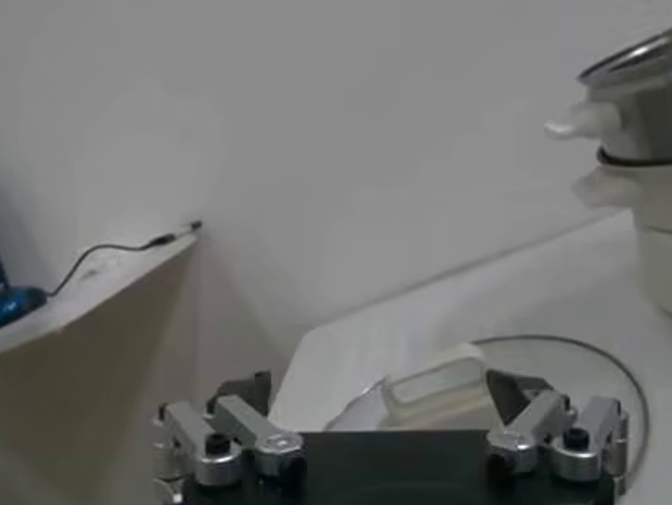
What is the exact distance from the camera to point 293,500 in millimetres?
146

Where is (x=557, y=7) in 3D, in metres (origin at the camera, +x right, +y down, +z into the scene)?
(0.291, -0.320, 0.701)

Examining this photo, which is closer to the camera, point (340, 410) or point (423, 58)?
point (340, 410)

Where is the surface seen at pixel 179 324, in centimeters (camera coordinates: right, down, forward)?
(-25.0, 11.6, 87.3)

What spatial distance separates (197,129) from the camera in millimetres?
797

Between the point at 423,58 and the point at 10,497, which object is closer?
the point at 423,58

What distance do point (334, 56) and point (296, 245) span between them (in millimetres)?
276

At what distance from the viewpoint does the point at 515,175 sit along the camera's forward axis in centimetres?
76.2

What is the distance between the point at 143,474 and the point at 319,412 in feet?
1.778

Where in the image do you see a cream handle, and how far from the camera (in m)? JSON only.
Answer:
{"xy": [437, 390], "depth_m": 0.428}

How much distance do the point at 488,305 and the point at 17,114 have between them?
0.739m

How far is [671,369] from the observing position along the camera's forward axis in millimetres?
392

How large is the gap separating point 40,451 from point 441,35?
95.3 cm

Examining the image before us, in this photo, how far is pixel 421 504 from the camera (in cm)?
14.0

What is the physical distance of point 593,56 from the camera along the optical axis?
2.334 ft

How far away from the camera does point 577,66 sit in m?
0.716

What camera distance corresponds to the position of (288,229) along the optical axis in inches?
32.20

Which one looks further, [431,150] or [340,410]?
[431,150]
